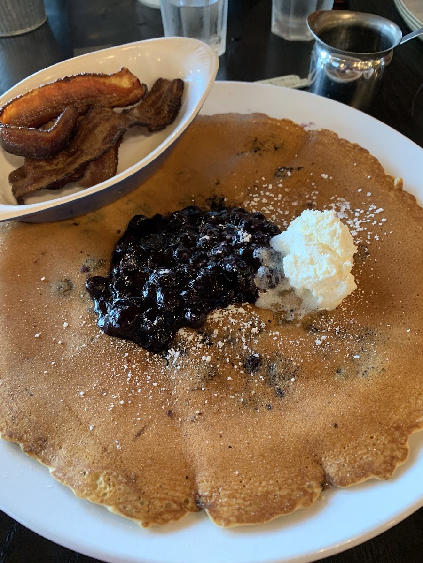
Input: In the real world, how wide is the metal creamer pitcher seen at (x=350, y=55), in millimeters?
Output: 67 millimeters
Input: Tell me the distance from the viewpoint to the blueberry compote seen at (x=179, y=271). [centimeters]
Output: 36.6 centimeters
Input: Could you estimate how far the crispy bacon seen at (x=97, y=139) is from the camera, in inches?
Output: 15.6 inches
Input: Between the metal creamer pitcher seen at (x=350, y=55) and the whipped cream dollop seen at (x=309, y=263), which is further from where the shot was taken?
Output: The metal creamer pitcher
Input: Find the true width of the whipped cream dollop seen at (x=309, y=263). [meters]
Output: 0.056 meters
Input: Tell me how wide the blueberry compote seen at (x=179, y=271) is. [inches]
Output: 2.9 inches
